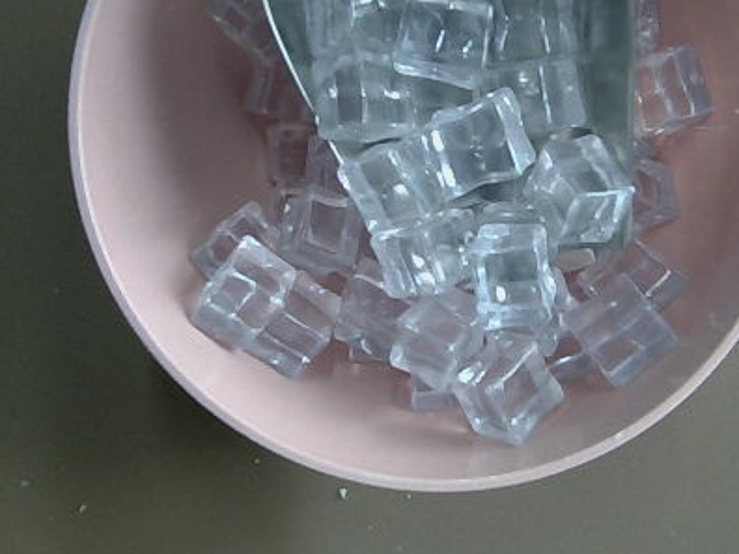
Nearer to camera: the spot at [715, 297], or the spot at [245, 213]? spot at [715, 297]
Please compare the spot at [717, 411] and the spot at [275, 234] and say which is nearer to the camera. spot at [275, 234]
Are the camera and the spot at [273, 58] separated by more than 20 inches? No
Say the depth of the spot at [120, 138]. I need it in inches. 9.9
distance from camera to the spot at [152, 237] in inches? 10.4
